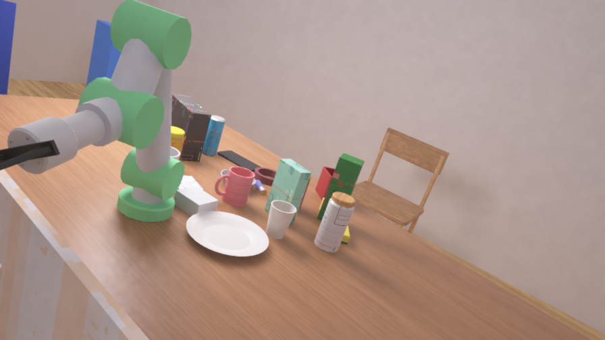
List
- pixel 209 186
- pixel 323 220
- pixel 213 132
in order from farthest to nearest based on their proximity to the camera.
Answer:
pixel 213 132 → pixel 209 186 → pixel 323 220

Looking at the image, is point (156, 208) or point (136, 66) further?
point (156, 208)

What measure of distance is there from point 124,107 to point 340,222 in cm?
58.7

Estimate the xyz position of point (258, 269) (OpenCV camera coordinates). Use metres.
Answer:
(-0.095, 0.217, 0.945)

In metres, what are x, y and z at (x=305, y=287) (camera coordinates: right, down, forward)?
(0.007, 0.253, 0.939)

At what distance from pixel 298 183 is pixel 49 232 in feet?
2.034

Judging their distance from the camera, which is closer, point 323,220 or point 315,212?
point 323,220

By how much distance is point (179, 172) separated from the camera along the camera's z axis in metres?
1.008

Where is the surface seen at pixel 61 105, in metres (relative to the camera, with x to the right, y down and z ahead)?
(-0.830, -0.222, 1.493)

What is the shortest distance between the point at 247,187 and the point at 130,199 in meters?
0.317

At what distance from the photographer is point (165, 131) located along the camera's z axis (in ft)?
2.956

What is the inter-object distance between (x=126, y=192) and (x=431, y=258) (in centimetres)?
86.6

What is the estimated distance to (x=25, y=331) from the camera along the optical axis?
69.8 cm

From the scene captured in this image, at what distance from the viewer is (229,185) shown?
118.2 centimetres

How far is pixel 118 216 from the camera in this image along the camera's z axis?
962mm

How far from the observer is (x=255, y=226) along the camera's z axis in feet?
3.576

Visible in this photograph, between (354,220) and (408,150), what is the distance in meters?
1.531

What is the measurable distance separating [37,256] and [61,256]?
8.0cm

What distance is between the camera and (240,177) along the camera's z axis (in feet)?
3.827

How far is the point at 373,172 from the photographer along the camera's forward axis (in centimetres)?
291.1

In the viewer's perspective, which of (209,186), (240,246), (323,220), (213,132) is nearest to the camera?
(240,246)

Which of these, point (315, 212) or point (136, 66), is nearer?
point (136, 66)

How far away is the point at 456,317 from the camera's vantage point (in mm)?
1022
